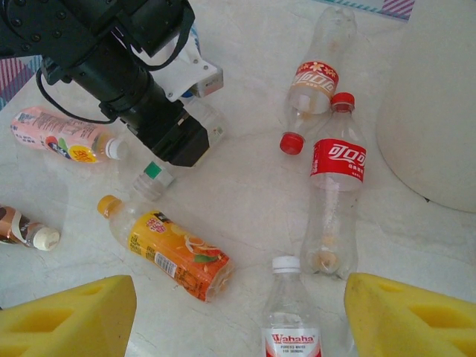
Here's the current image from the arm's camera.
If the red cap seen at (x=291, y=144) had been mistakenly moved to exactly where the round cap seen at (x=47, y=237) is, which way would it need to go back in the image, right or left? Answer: right
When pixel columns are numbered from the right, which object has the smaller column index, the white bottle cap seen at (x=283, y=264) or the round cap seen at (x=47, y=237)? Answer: the white bottle cap
